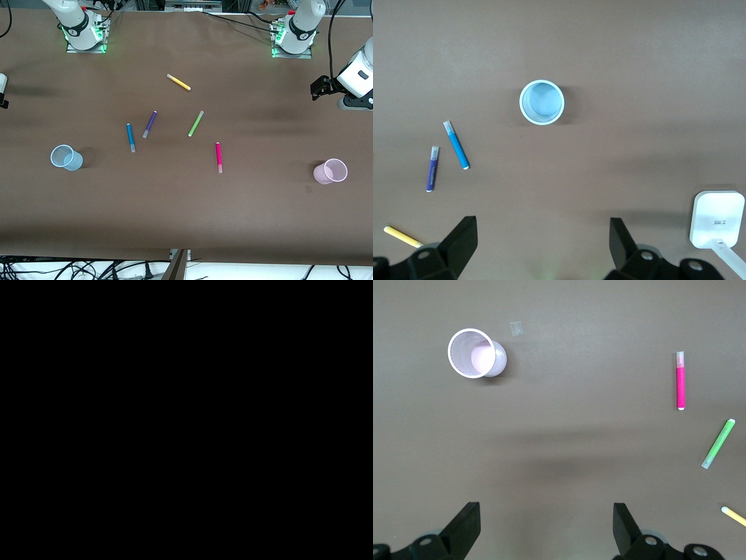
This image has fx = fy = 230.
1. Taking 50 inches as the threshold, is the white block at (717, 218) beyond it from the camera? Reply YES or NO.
NO.
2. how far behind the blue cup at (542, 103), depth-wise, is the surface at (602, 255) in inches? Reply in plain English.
It's 4.0 inches farther away.
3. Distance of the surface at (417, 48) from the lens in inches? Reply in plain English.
Looks like 20.8 inches.
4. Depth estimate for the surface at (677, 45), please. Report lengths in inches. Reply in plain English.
Close to 19.7 inches.
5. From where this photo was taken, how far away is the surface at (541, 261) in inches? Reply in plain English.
Approximately 25.9 inches.
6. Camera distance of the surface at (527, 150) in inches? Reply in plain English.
It's about 22.7 inches away.
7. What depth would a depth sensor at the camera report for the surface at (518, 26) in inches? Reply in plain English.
The surface at (518, 26) sits about 19.9 inches away.
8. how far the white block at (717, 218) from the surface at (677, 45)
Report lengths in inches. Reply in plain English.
It's about 17.7 inches.
